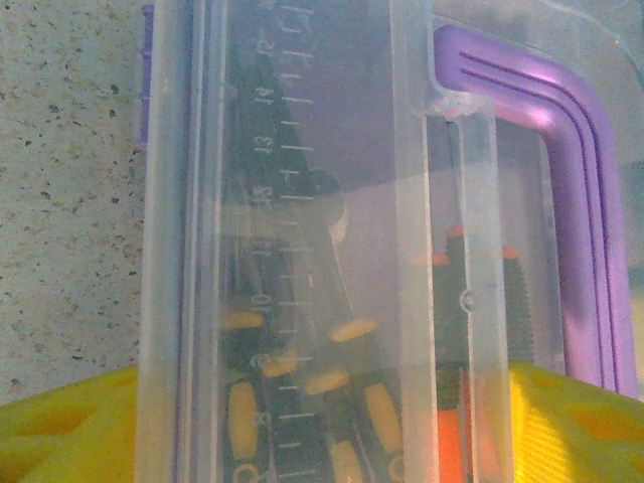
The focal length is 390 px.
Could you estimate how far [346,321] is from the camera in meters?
0.081

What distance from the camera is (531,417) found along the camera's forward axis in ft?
0.218

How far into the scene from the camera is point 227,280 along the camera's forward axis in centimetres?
7.5

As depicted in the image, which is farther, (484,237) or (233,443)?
(484,237)

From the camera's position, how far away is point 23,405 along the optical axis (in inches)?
2.73

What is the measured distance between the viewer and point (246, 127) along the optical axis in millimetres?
81

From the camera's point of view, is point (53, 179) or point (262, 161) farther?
point (53, 179)

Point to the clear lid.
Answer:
(302,151)

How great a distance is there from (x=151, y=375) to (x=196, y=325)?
0.011 meters

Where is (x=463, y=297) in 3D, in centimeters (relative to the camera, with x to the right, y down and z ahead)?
(3.2, 1.3, 8.9)

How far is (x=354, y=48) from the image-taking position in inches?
3.52

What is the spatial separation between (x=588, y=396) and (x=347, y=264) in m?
0.051

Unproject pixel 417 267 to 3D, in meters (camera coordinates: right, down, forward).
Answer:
(0.021, 0.006, 0.087)

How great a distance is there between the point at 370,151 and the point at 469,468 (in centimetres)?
7.0

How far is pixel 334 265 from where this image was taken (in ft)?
0.271

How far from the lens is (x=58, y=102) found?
0.166 metres

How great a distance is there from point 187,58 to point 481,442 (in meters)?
0.099

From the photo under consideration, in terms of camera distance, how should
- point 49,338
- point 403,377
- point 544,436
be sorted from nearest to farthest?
point 544,436, point 403,377, point 49,338
